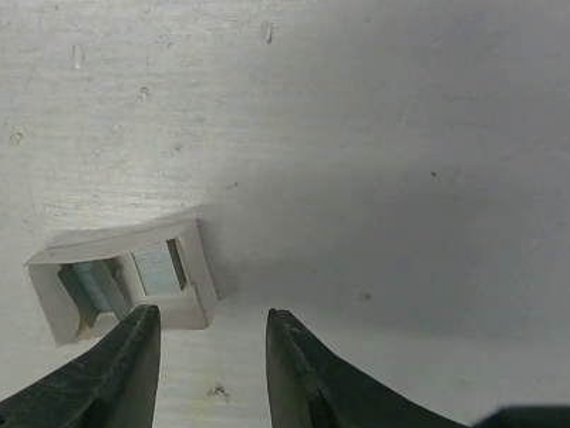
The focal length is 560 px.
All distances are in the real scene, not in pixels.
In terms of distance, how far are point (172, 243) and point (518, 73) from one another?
0.338 ft

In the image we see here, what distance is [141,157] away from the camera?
16.3cm

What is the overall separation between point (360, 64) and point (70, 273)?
0.104 metres

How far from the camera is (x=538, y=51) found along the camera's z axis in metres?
0.150

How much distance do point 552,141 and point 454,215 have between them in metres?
0.031

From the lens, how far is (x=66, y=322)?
0.561 ft

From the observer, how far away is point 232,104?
157 millimetres

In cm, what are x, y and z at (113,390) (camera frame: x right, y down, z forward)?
(-2.7, 2.8, 8.4)

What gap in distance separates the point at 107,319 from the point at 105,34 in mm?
86

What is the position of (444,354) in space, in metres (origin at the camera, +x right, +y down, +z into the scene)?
(0.049, 0.044, 0.178)

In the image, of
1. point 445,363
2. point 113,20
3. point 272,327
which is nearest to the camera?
point 272,327

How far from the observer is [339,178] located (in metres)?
0.162

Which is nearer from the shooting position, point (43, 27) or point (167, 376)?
point (43, 27)

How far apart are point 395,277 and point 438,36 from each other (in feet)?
0.222

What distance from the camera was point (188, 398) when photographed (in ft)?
0.620

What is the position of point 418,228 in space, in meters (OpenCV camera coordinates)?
(0.038, 0.004, 0.165)

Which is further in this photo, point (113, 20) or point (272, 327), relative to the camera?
point (113, 20)

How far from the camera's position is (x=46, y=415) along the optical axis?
0.071 metres

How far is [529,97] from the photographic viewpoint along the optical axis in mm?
153

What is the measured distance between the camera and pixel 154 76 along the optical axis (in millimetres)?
155

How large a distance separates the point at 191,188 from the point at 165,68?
0.035m

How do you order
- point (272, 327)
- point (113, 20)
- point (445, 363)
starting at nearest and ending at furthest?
point (272, 327) → point (113, 20) → point (445, 363)

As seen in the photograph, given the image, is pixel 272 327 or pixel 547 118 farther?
pixel 547 118
